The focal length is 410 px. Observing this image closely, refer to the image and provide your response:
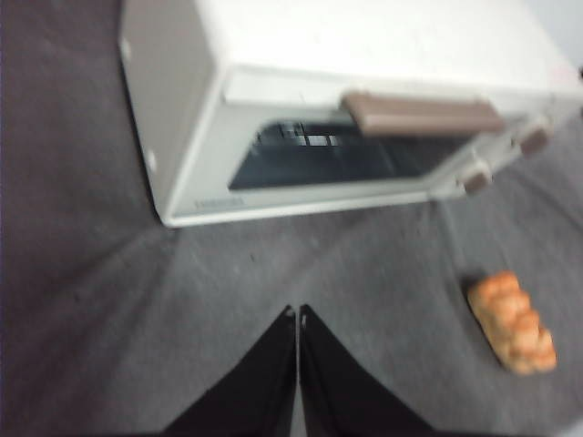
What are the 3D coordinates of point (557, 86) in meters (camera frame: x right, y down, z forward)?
(0.221, -0.113, 0.354)

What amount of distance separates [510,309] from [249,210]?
28.9cm

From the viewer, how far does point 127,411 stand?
0.283 meters

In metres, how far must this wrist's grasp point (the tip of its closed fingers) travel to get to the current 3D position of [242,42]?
0.148

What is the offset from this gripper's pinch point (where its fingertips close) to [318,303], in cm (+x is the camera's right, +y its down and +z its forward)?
(1.8, 5.0, 26.3)

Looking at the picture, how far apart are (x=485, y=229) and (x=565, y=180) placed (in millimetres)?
276

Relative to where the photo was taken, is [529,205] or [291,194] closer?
[291,194]

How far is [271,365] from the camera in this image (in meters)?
0.094

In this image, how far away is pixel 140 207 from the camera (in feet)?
1.187

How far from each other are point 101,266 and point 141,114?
13.0 centimetres

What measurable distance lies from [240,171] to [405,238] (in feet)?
0.822

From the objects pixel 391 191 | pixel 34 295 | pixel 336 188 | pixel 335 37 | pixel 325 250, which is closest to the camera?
pixel 335 37

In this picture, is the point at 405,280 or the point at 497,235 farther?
the point at 497,235

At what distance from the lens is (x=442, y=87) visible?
0.917 ft

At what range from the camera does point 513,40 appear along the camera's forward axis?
357 mm

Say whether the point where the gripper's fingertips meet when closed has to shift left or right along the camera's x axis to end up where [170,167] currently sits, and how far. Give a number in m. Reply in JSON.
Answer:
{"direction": "left", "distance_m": 0.091}

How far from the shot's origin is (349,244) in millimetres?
439

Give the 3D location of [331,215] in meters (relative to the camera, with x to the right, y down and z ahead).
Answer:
(0.036, -0.004, 0.450)

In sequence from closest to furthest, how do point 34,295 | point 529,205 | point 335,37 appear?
point 335,37 → point 34,295 → point 529,205

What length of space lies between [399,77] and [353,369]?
210 millimetres

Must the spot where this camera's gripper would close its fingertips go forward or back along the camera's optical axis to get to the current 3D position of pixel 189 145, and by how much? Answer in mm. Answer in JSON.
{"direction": "forward", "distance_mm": 134}

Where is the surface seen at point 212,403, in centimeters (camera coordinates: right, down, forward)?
(-1.7, 3.6, 8.1)

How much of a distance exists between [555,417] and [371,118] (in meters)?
0.404

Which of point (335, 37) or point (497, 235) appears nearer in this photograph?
point (335, 37)

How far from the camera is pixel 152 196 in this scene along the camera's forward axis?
37.2 centimetres

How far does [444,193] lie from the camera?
506 mm

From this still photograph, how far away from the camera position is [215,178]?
29.5 cm
